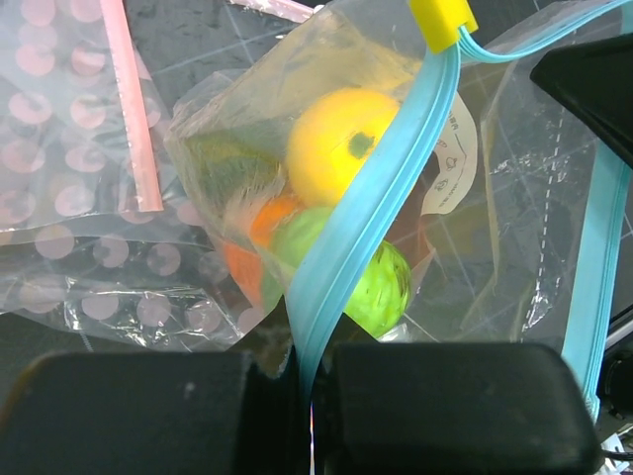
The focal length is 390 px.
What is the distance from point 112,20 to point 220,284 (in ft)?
0.73

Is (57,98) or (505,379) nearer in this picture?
(505,379)

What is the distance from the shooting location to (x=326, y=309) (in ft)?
0.29

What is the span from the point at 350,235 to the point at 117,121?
0.904 ft

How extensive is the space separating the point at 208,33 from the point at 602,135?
305 mm

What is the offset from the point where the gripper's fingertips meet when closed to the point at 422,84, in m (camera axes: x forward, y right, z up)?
(-0.053, 0.030, 0.057)

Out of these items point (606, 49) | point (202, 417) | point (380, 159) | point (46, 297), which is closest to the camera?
point (202, 417)

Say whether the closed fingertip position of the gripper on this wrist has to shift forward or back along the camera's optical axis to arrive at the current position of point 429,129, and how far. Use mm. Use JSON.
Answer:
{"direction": "back", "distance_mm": 58}

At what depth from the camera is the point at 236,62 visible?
333 millimetres

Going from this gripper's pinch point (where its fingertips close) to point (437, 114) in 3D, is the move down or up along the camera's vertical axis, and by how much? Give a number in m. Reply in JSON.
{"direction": "up", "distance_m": 0.048}

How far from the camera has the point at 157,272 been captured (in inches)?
12.15

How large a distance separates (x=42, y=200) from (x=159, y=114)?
106mm

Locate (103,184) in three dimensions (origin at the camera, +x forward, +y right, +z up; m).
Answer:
(0.284, -0.158, 0.041)

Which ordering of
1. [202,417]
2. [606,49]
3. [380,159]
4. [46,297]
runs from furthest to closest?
[46,297]
[606,49]
[380,159]
[202,417]

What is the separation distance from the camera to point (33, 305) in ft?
0.90

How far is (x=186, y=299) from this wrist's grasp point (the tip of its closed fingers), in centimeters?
19.4

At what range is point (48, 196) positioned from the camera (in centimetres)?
27.2

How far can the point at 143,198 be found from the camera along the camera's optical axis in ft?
0.95

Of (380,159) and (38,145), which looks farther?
(38,145)

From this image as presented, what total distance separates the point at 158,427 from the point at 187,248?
0.30 m

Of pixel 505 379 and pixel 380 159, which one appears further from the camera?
pixel 380 159

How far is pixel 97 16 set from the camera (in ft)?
0.98

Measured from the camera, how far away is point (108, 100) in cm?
29.4

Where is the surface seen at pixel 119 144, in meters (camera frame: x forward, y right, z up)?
(0.292, -0.150, 0.072)

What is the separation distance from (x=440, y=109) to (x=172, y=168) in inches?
10.00

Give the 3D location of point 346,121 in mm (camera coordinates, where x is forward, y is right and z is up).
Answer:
(203, 15, 62)

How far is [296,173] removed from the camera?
0.21 metres
